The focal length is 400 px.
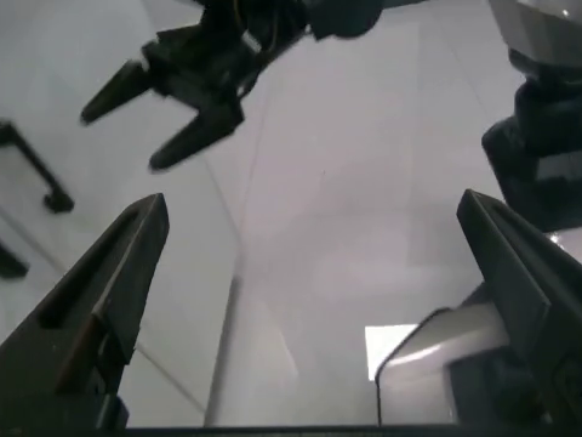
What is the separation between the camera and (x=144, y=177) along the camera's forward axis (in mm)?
593

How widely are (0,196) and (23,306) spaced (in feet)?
0.34

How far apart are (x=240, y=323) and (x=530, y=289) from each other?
0.81 m

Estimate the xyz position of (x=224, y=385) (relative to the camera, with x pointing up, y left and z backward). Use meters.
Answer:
(-0.330, 0.132, -0.774)

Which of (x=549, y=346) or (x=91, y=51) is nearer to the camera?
(x=549, y=346)

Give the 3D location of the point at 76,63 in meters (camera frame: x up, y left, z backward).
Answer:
(0.182, 0.252, -0.459)

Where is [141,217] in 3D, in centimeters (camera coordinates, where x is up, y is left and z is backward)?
(0.0, 4.1, -10.8)

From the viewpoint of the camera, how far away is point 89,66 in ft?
1.57

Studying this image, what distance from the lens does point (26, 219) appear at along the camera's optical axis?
0.37 meters

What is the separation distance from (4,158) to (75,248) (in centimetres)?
12.1

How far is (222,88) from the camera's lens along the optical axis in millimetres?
347

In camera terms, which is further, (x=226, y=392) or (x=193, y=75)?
(x=226, y=392)

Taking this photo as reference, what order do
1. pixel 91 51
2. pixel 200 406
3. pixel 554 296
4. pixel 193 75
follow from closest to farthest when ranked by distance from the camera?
pixel 554 296 → pixel 193 75 → pixel 91 51 → pixel 200 406

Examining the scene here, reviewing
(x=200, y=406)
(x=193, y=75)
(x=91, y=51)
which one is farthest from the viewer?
(x=200, y=406)

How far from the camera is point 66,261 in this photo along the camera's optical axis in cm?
41.6

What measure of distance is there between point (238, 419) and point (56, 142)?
1.908ft

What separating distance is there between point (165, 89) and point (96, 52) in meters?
0.19

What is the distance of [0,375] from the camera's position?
0.07 meters

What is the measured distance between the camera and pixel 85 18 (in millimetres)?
480

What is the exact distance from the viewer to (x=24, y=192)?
1.213 feet

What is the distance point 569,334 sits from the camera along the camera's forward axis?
0.08m

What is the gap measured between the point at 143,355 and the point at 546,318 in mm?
564
